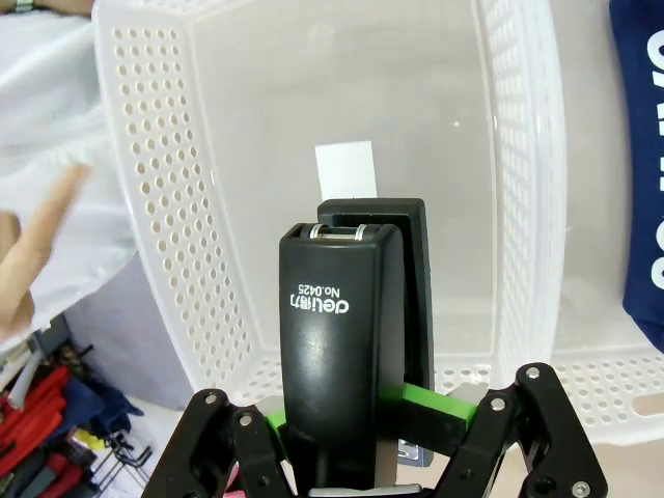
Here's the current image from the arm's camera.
distance camera the black stapler at pixel (334, 363)
Give it in cm. Number only.
Answer:
9.1
How distant is the spot at pixel (309, 22) from the black stapler at pixel (334, 363) in cm? Number only.
Answer:
19.4
Please tell me the depth of the small white label at pixel (344, 172) as seen from the camera. Give it in cm. Number only.
Answer:
22.6
